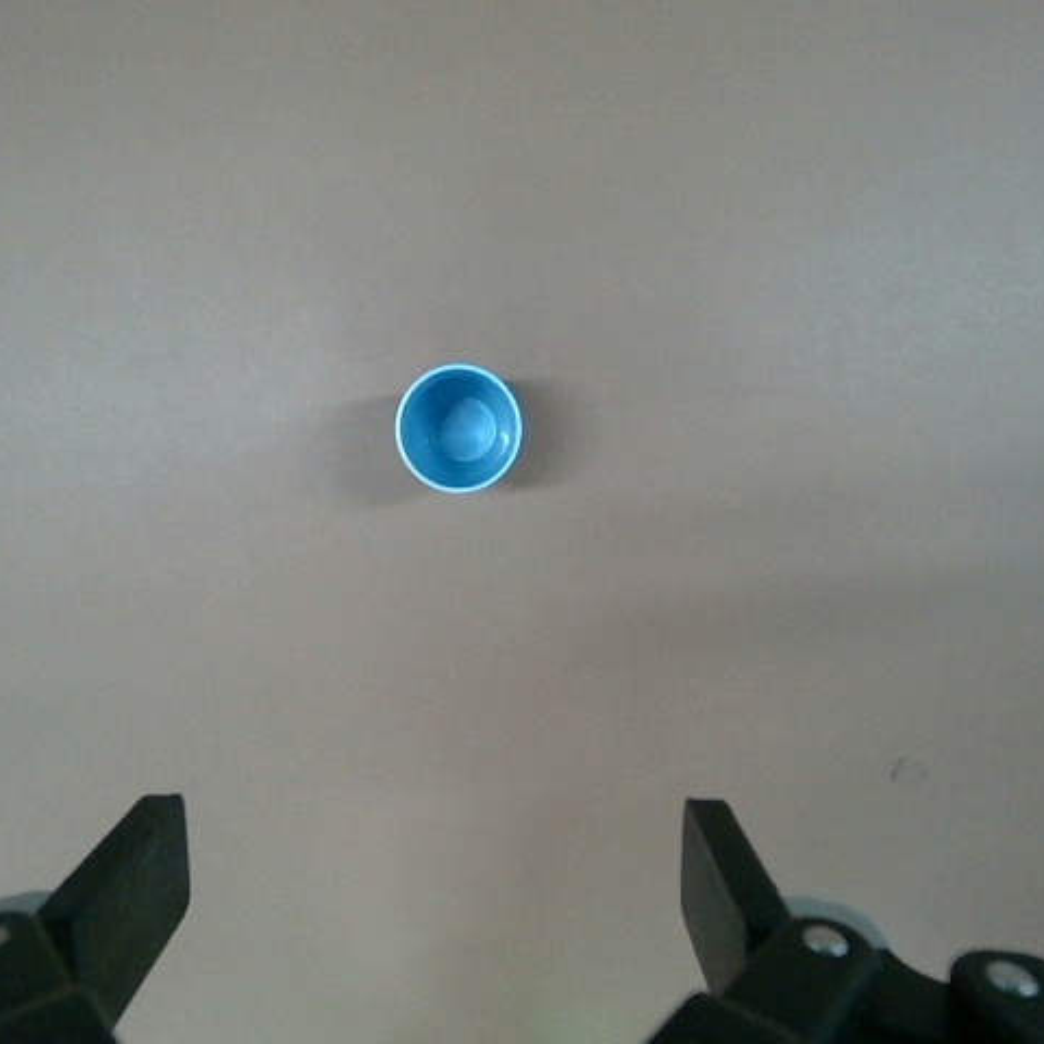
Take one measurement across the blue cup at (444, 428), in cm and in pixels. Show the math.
Actual size ≈ 8.5 cm
Edge pixels: (396, 428), (520, 428)
Size in the image = 520 - 396 = 124 px
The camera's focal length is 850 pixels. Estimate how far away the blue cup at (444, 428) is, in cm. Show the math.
Distance = focal length × actual size / size in the image = 850 × 8.5 / 124 = 58.3 cm
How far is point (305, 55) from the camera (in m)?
0.591
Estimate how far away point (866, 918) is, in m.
0.667
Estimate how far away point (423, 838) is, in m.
0.657
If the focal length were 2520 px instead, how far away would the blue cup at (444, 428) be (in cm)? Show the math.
Distance = focal length × actual size / size in the image = 2520 × 8.5 / 124 = 172.7 cm
